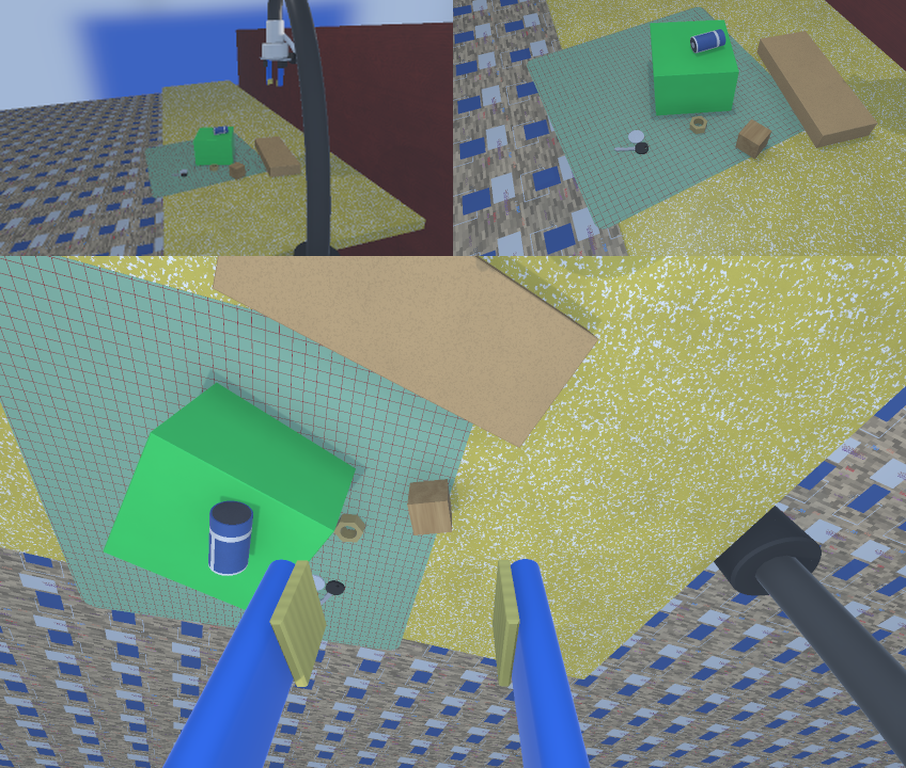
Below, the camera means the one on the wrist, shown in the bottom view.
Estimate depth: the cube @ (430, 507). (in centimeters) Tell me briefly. The cube @ (430, 507) sits 35.7 cm from the camera.
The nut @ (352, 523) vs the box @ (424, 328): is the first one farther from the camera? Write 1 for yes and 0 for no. 1
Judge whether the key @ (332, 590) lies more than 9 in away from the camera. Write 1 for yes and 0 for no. 1
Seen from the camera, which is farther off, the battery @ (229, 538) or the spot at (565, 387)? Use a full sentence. Out of the battery @ (229, 538) and the spot at (565, 387), the one further from the camera is the spot at (565, 387).
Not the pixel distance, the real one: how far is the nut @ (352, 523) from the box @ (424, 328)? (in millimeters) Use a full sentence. Taking depth into account, the nut @ (352, 523) and the box @ (424, 328) are 201 mm apart.
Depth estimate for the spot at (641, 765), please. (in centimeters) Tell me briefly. The depth of the spot at (641, 765) is 235.1 cm.
